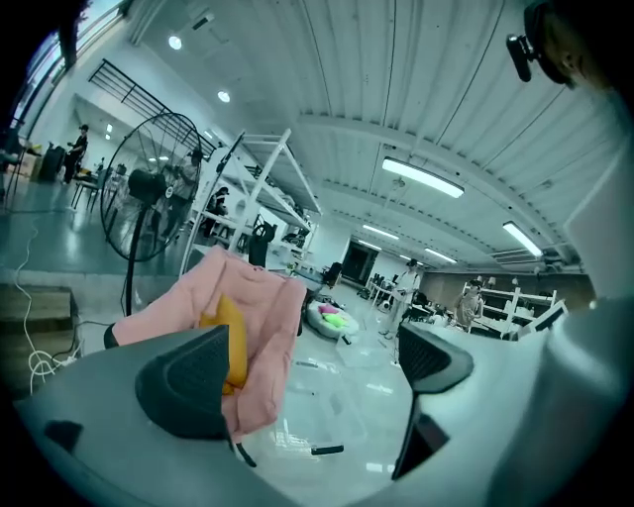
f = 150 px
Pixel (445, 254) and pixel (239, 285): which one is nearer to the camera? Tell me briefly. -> Pixel (239, 285) is closer.
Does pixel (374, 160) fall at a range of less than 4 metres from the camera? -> Yes.
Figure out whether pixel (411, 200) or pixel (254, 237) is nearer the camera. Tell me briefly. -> It's pixel (254, 237).
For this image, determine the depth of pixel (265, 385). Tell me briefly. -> Estimated at 0.39 metres.
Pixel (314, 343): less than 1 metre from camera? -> No.
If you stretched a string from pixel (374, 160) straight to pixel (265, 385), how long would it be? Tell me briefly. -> Straight line: 3.07 metres.
